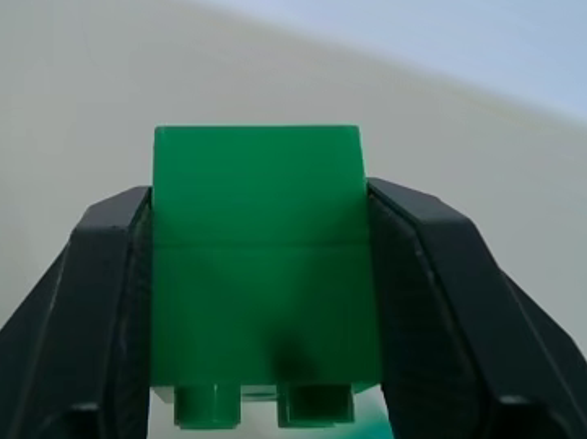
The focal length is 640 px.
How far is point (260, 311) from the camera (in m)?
0.088
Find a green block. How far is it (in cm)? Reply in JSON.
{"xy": [262, 277], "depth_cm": 8.9}
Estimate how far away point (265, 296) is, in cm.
8.8
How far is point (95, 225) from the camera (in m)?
0.078
